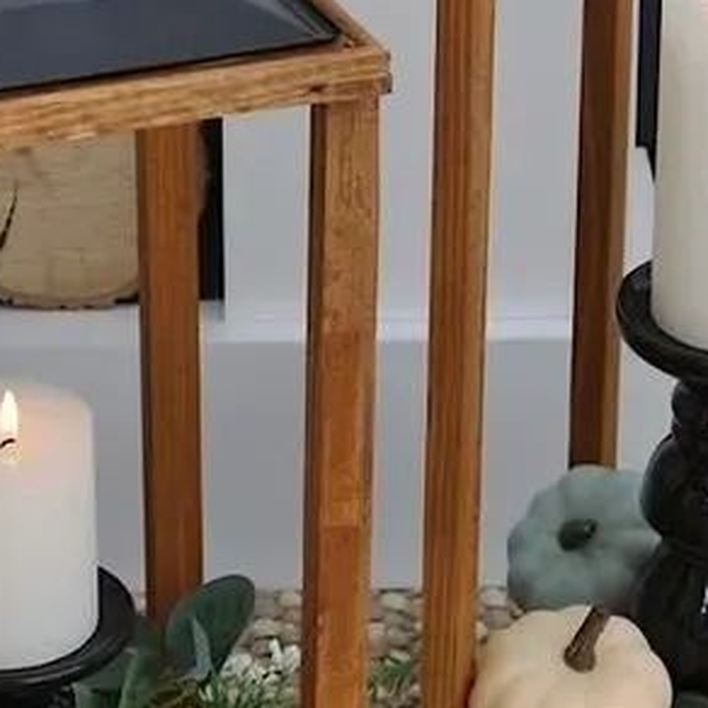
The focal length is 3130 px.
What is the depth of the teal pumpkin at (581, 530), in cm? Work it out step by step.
Edge pixels: (507, 540), (657, 540)
Real size ≈ 7.9 cm
Apparent size = 657 - 507 = 150 px
Depth = focal length · real size / apparent size = 3130 · 7.9 / 150 = 164.8 cm
